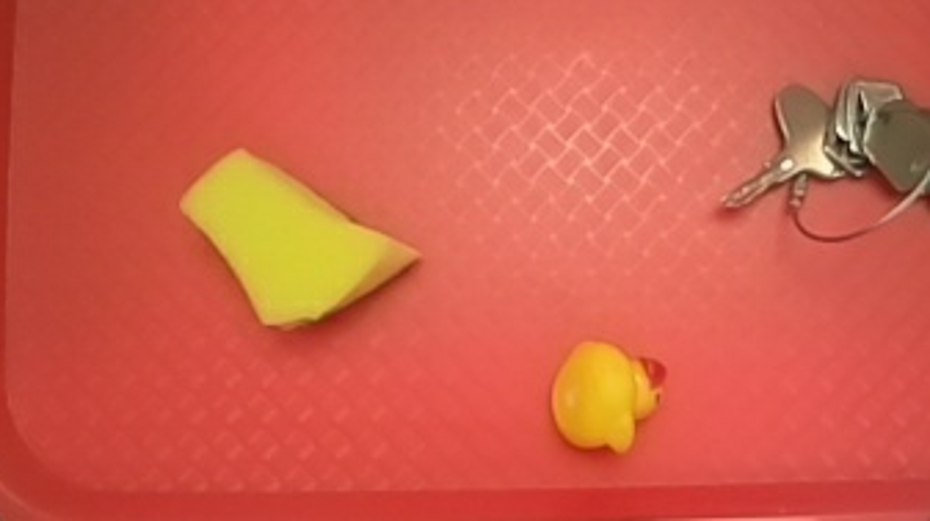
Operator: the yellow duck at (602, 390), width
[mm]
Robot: The yellow duck at (602, 390): about 28 mm.
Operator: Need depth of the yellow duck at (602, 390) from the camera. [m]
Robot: The camera is 0.263 m from the yellow duck at (602, 390).
